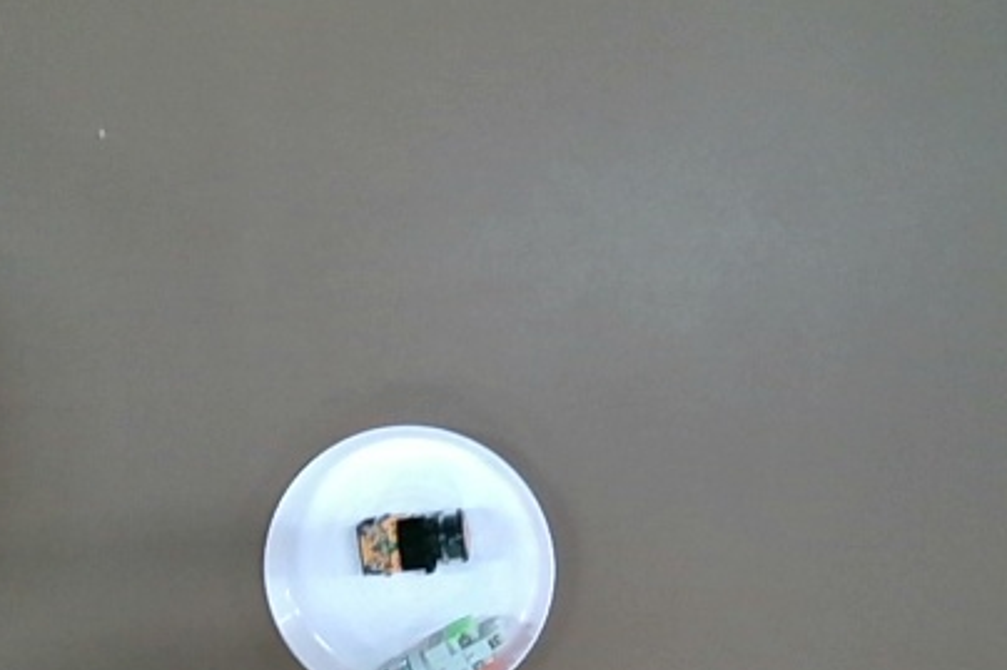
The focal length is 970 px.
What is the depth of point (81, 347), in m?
0.616
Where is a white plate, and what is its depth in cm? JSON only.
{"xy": [347, 623], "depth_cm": 63.2}
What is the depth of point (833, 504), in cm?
62.1
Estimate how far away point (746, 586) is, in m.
0.628
